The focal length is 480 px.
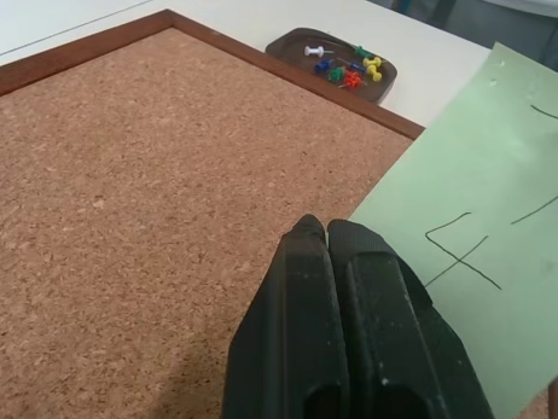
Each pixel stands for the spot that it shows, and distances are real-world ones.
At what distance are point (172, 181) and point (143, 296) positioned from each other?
60 mm

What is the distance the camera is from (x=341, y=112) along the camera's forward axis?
0.288 m

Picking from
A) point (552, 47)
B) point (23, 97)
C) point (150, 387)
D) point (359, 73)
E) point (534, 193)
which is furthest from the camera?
point (552, 47)

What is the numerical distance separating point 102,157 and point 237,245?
0.071m

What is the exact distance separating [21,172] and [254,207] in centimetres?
9.2

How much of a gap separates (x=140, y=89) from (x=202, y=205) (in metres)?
0.091

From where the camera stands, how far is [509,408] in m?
0.082

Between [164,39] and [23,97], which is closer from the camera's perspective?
[23,97]

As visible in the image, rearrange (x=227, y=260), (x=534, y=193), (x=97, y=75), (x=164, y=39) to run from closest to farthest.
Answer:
(x=534, y=193)
(x=227, y=260)
(x=97, y=75)
(x=164, y=39)

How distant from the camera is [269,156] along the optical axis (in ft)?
0.770

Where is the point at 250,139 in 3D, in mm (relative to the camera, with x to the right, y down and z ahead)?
(-14, -35, 241)

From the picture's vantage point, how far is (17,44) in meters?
0.278

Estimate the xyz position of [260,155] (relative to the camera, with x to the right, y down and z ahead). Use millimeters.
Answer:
(-9, -27, 234)

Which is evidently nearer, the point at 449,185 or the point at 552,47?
the point at 449,185

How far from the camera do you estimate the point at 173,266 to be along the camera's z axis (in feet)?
0.558

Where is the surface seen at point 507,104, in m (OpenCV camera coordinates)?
(0.047, -0.022, 0.097)

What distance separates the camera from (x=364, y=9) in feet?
1.762

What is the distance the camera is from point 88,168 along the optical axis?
196 millimetres

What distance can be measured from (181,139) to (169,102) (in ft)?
0.109

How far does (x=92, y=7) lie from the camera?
338mm

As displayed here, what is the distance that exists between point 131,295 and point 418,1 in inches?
27.57

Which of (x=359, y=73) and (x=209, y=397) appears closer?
(x=209, y=397)

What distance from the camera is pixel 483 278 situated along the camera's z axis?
88 mm
